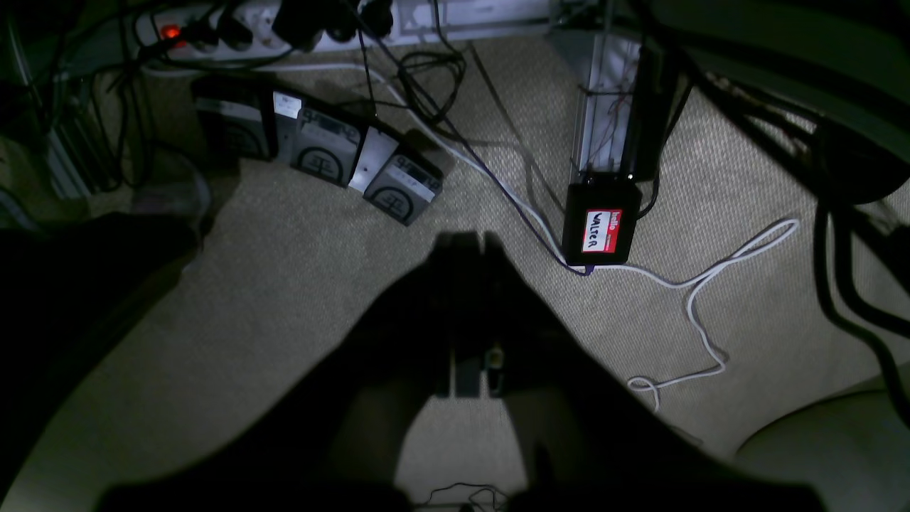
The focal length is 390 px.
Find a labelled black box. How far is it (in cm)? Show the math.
Location: (601, 222)
Edge pixels: (602, 183), (602, 264)
Size in the image = 264 - 183 = 81 px
Real size ~ 12.9 cm
Distance from the camera = focal length * real size / size in the image = 390 * 12.9 / 81 = 62.1 cm
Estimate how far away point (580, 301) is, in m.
0.800
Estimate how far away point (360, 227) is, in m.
0.699
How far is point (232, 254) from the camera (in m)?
0.741
